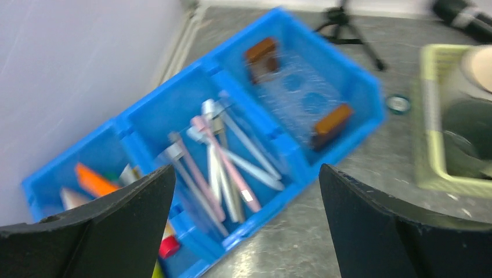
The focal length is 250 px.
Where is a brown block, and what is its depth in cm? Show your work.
Pixel: (328, 127)
Edge pixels: (311, 143), (351, 108)
Apparent size = √((351 - 311)² + (143 - 108)²) = 53 px
Physical size ≈ 7.5 cm
Distance from the camera = focal length × physical size / apparent size = 250 × 7.5 / 53 = 35.4 cm
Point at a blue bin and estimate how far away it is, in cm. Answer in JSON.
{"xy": [129, 141], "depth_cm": 33.5}
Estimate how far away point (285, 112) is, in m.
0.381
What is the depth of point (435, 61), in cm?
38.1
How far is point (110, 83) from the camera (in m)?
0.451
